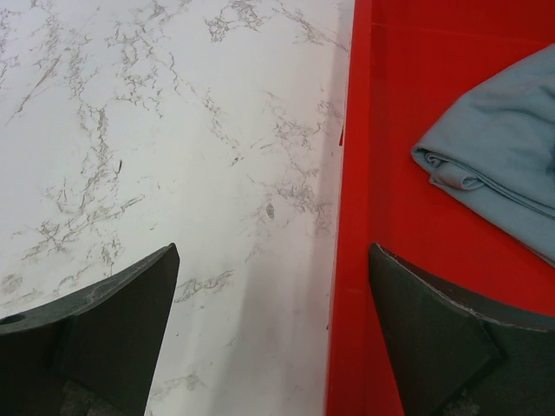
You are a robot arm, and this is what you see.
(1) I need to know which is nearer the camera, pixel (479, 291) or pixel (146, 172).
Solution: Pixel (479, 291).
(2) Can you tell me whether pixel (389, 110) or pixel (161, 182) is closer to the camera?
Solution: Pixel (161, 182).
(3) Compute the depth of pixel (37, 251) in camera coordinates.
Solution: 22.7 centimetres.
(4) Give the depth of pixel (55, 237) relative to the camera.
Solution: 23.3 centimetres.
(5) What distance is pixel (225, 155) from the camera at?
Solution: 27.6 centimetres.
(6) Distance of pixel (37, 251) relative to pixel (389, 110)?
Solution: 30.0 centimetres.
